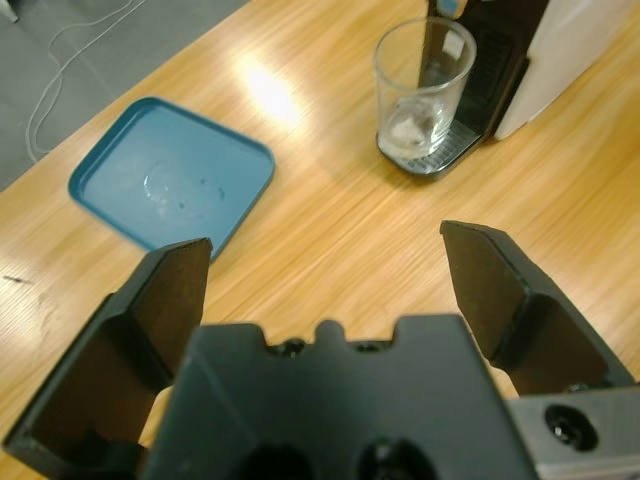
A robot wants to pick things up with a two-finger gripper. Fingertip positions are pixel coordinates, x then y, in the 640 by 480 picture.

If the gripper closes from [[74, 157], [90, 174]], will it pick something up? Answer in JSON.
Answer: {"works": false, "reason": "slips"}

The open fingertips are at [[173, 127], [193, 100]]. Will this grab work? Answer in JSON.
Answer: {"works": true}

